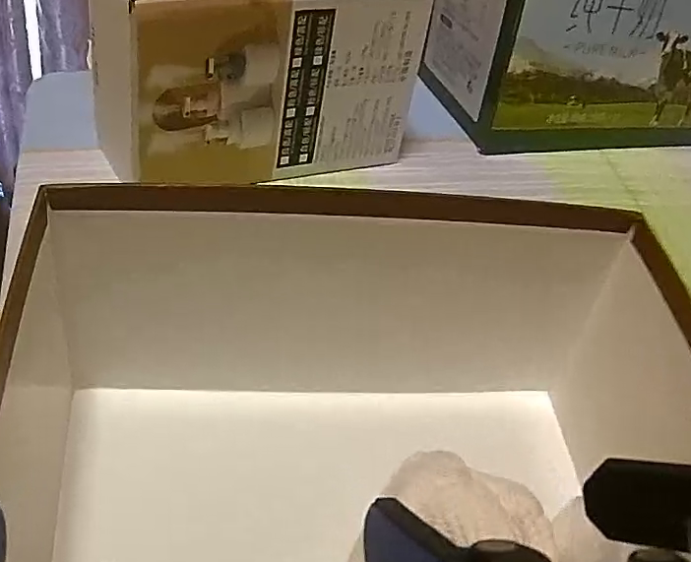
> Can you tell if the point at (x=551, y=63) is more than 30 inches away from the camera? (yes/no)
no
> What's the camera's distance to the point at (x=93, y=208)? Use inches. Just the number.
9.8
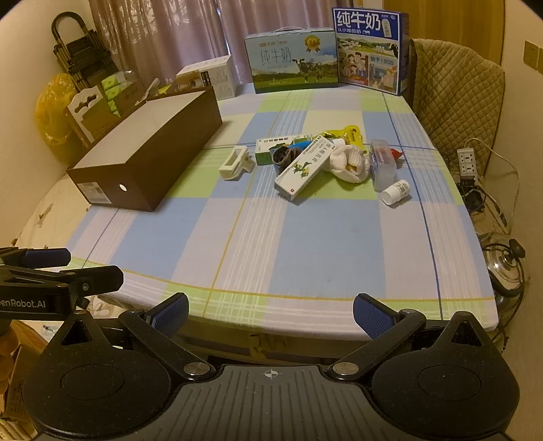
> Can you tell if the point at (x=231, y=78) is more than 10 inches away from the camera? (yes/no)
yes
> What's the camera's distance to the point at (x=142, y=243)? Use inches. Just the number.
15.7
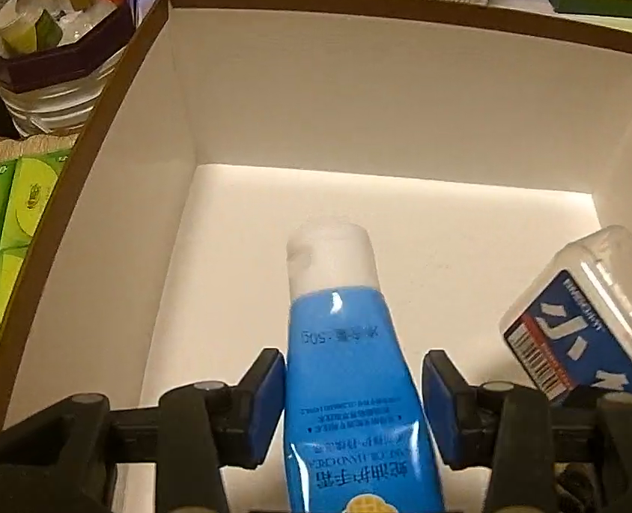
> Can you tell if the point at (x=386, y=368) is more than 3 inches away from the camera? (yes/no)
yes
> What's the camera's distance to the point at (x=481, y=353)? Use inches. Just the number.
10.0
